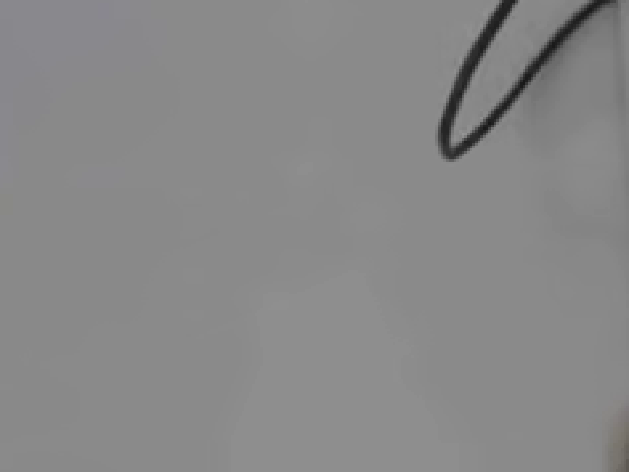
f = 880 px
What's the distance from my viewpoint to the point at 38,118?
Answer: The scene depth at the point at 38,118 is 616mm.
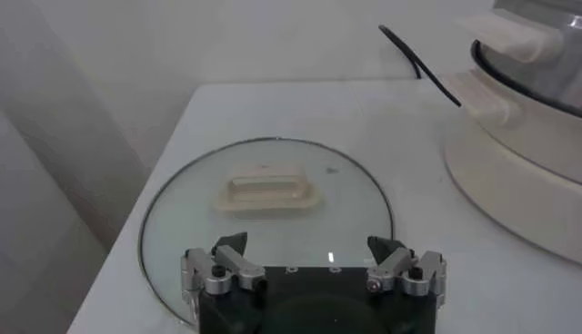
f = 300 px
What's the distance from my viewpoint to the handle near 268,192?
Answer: The scene depth at the handle near 268,192 is 323mm.
